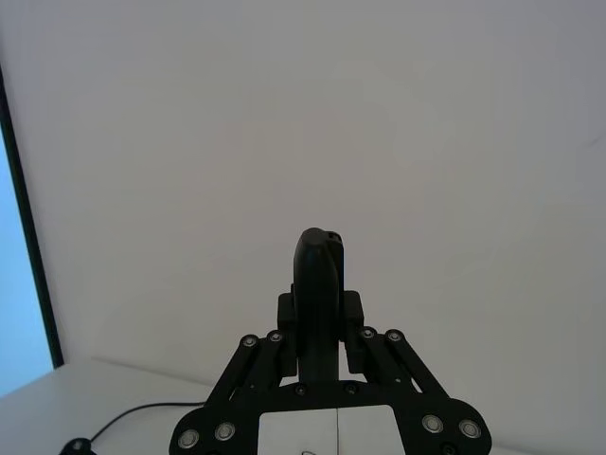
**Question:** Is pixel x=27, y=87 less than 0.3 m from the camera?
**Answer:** no

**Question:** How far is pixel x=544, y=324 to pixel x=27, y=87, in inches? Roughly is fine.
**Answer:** 36 in

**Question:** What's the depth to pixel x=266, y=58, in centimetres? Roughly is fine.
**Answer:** 50 cm

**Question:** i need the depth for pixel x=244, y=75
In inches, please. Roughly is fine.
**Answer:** 20 in

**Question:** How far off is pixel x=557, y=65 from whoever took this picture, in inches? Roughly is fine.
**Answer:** 15 in

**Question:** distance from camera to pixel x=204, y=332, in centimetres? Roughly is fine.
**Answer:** 65 cm

